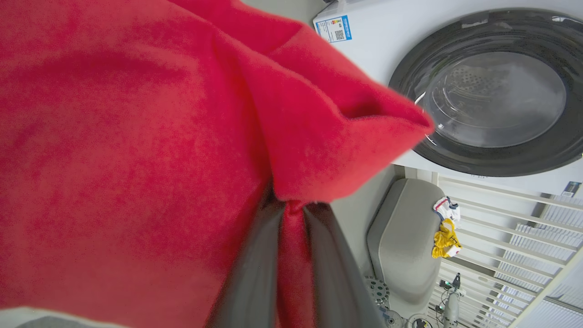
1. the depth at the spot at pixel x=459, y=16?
The camera sees the spot at pixel x=459, y=16 at a depth of 44.8 centimeters.
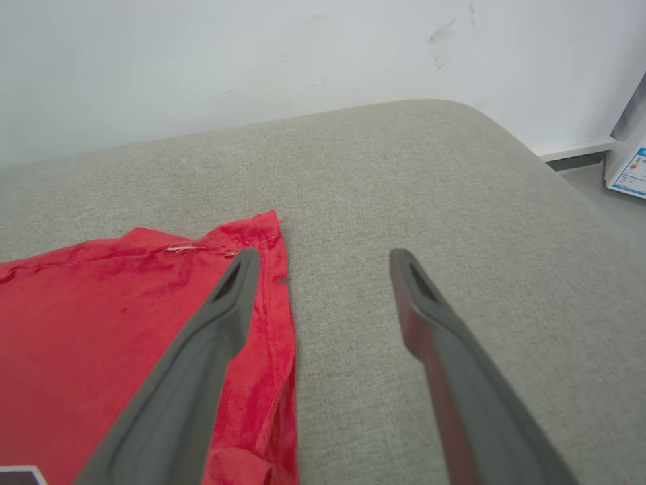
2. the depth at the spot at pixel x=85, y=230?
The camera sees the spot at pixel x=85, y=230 at a depth of 28.4 centimeters.
